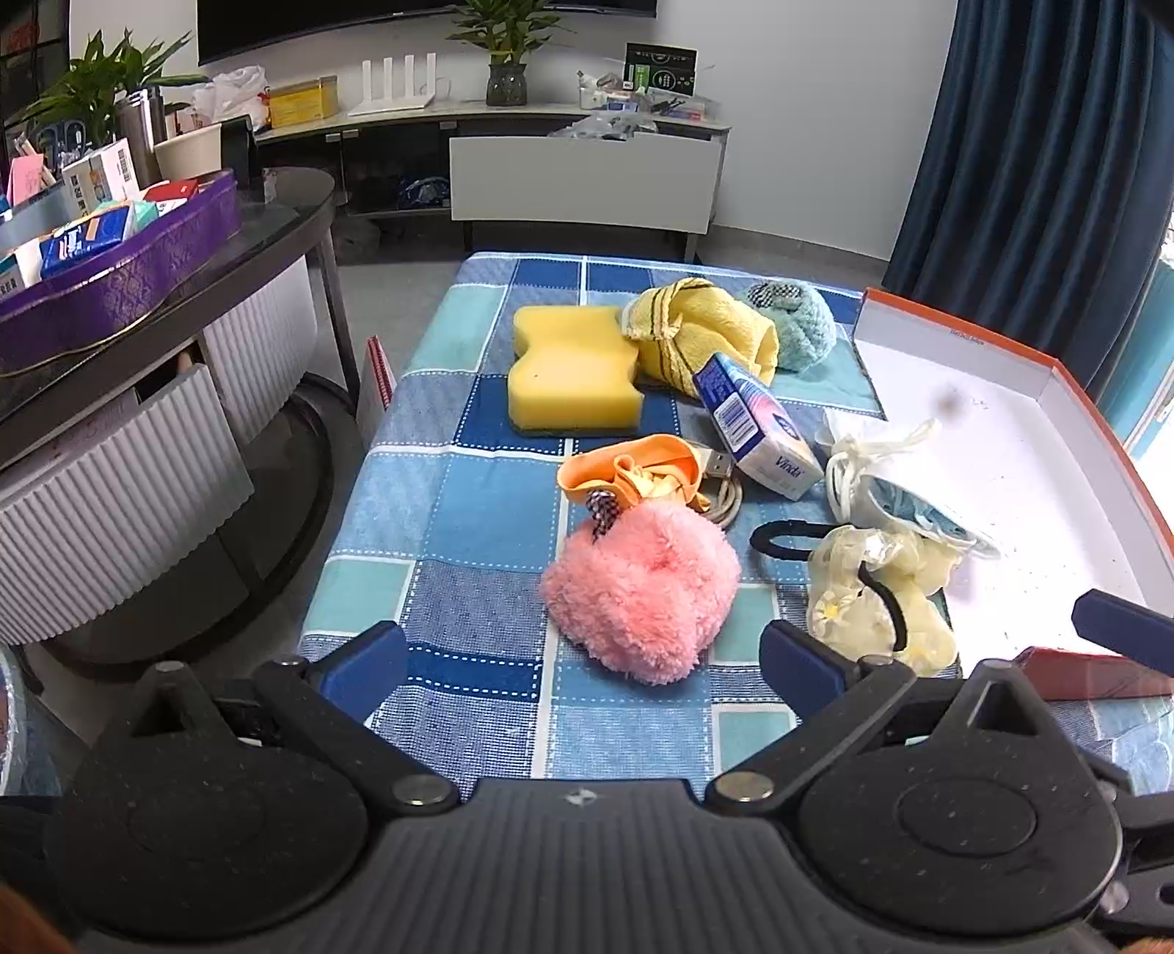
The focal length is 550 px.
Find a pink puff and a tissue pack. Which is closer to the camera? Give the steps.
Pink puff: at (646, 594), depth ≈ 16.6 cm
Tissue pack: at (760, 435), depth ≈ 22.1 cm
Compare the depths: 16.6 < 22.1
Answer: pink puff
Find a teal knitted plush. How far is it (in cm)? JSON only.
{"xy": [805, 323], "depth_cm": 30.7}
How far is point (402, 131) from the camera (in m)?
1.037
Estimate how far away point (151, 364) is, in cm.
30.2
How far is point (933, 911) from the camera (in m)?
0.034
